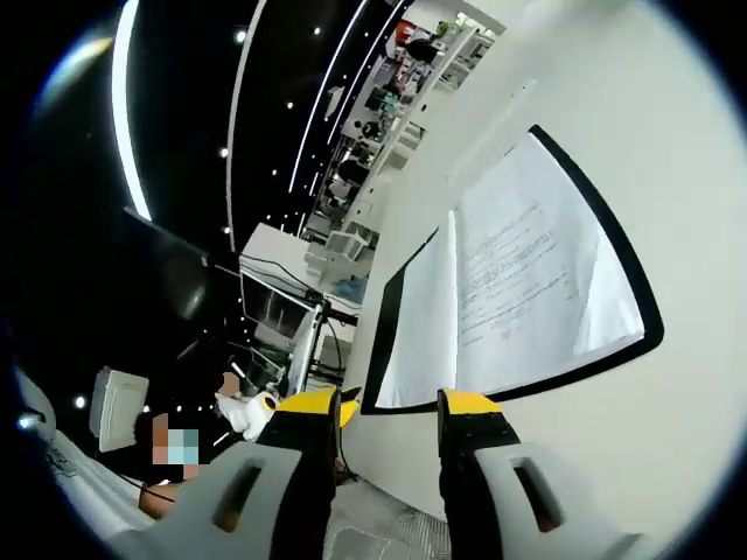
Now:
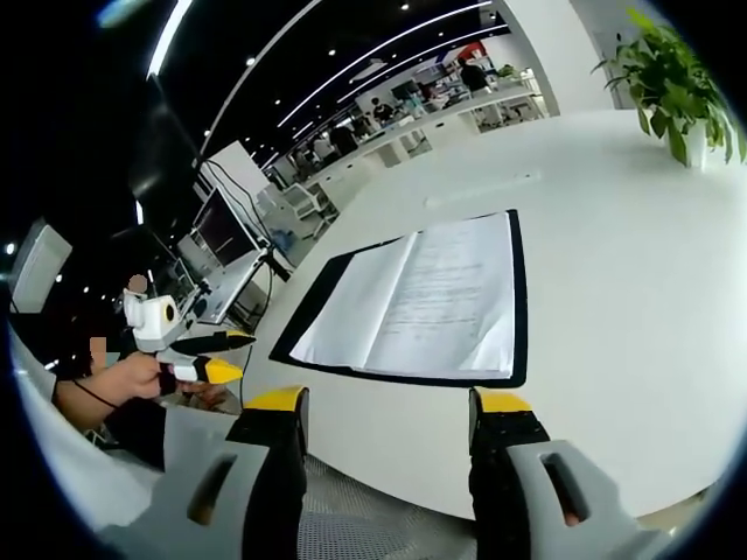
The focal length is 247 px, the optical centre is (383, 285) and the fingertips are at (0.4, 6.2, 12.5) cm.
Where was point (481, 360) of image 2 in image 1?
[598, 329]
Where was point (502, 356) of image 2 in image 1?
[624, 311]
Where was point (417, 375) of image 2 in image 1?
[522, 383]
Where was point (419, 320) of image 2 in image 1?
[499, 311]
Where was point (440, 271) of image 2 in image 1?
[496, 237]
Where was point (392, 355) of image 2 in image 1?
[484, 369]
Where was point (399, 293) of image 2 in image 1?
[464, 288]
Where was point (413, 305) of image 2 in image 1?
[484, 295]
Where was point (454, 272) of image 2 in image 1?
[512, 229]
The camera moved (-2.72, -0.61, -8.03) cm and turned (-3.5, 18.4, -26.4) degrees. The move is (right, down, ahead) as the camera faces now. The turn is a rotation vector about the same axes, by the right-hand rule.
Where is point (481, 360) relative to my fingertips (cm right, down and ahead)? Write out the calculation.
In image 1: (598, 329)
Lens distortion: too large to triangulate
Depth ≈ 22.7 cm
Right of the camera ≈ 9.8 cm
Down from the camera ≈ 7.6 cm
From the fingertips = (right, down, depth) − fingertips = (9.8, 7.6, 22.7) − (0.4, 6.2, 12.5) = (9.4, 1.4, 10.2) cm
Between the fingers? no
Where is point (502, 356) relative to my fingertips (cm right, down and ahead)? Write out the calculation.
In image 1: (624, 311)
Lens distortion: too large to triangulate
Depth ≈ 21.8 cm
Right of the camera ≈ 11.8 cm
Down from the camera ≈ 7.1 cm
From the fingertips = (right, down, depth) − fingertips = (11.8, 7.1, 21.8) − (0.4, 6.2, 12.5) = (11.4, 0.9, 9.3) cm
Between the fingers? no
